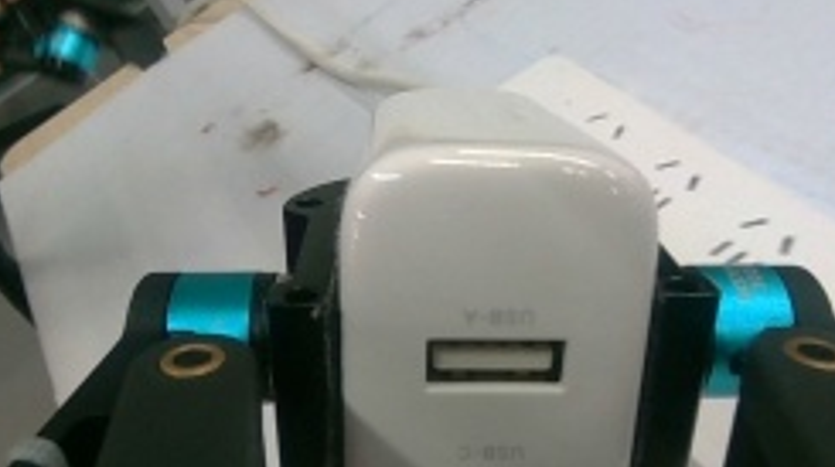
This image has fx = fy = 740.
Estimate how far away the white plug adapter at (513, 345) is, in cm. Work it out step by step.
Real span: about 3.3 cm
Endpoints: (342, 345), (642, 345)
Span in pixels = 642 - 342 = 300 px
Depth = focal length * real span / span in pixels = 740 * 3.3 / 300 = 8.1 cm
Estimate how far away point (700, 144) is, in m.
0.27
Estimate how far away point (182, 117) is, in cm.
50.3
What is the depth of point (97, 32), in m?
0.23
